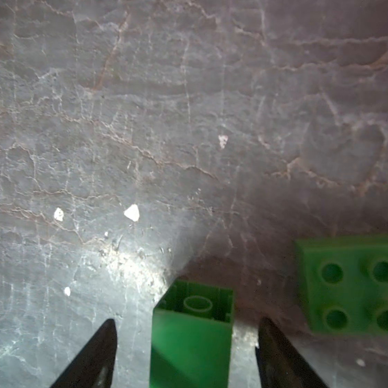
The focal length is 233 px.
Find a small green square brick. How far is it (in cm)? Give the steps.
Pixel: (190, 359)
Endpoints: (151, 344), (231, 351)
Apparent span = √((231 − 151)² + (351 − 344)²) = 80 px
Actual span ≈ 3.2 cm
Distance from the camera = focal length × actual span / apparent span = 233 × 3.2 / 80 = 9.3 cm
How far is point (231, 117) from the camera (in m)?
0.112
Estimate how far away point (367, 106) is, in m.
0.098
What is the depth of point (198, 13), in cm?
11.3
